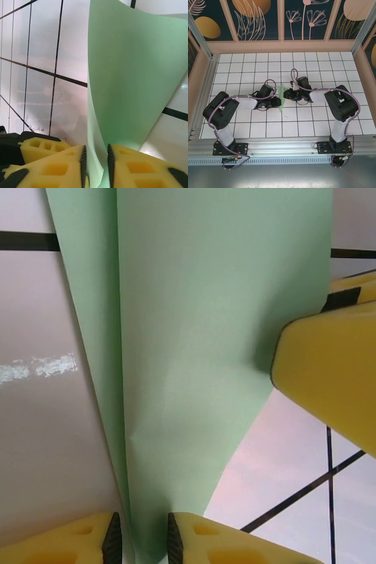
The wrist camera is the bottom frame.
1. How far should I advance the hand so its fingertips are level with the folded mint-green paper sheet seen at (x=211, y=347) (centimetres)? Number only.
1.9
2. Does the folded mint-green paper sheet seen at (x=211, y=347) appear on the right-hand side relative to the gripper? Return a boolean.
True
